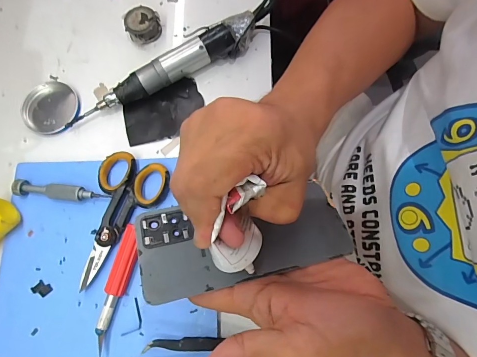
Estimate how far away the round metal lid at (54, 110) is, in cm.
38.8
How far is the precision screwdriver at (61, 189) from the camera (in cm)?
34.6
